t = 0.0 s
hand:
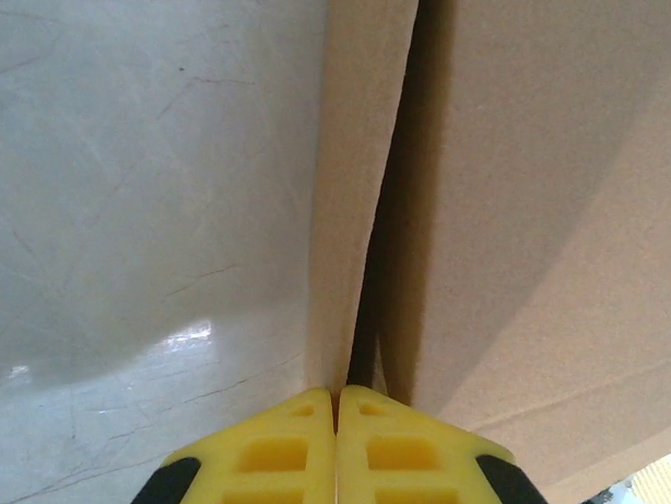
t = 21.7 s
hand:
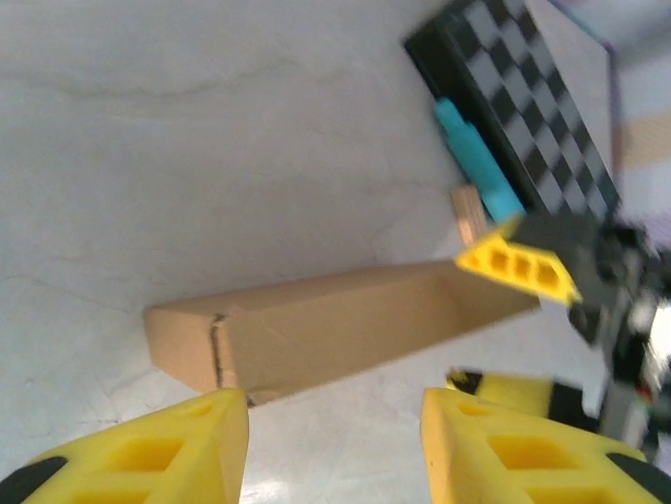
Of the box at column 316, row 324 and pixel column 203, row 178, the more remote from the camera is pixel column 203, row 178.
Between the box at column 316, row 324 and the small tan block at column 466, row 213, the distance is 0.311 metres.
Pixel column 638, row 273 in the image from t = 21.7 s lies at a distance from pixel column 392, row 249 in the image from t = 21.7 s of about 0.238 metres.
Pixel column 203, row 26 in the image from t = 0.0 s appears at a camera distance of 0.079 metres.
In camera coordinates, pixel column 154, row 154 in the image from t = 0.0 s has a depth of 0.082 metres.
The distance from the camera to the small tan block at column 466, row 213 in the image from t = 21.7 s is 0.453 metres.
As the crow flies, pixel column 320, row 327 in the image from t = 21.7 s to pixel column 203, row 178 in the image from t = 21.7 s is 0.172 metres.
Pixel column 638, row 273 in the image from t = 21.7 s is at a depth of 0.181 metres.
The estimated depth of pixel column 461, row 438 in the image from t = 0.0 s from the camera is 0.068 metres.
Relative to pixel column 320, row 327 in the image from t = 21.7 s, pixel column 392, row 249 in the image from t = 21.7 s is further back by 0.217 metres.
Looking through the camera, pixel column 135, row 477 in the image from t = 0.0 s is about 0.105 metres away.
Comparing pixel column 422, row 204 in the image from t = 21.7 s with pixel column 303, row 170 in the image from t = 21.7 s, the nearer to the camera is pixel column 303, row 170 in the image from t = 21.7 s.
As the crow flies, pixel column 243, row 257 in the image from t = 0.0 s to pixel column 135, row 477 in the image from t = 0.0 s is 0.061 metres.
